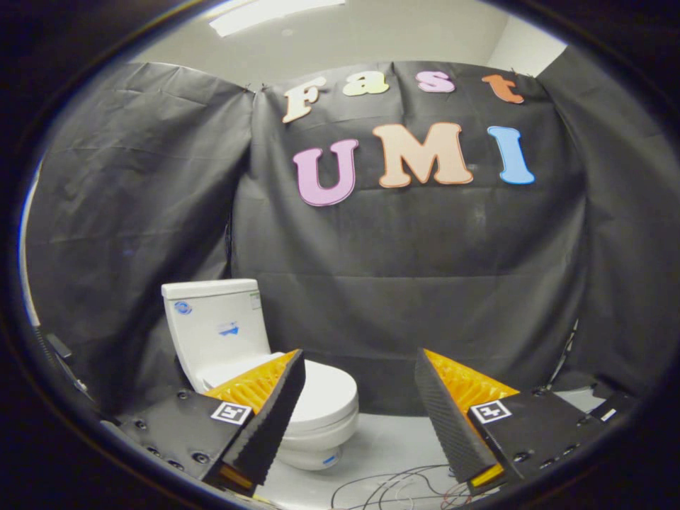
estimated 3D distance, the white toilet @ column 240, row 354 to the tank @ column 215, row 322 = 148 millimetres
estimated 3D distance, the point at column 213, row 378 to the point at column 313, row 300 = 517 millimetres
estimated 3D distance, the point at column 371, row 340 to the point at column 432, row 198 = 631 millimetres
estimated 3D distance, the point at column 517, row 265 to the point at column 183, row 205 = 1291 millimetres
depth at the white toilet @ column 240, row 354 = 640 millimetres
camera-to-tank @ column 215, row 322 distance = 604 millimetres
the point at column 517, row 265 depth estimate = 643 millimetres
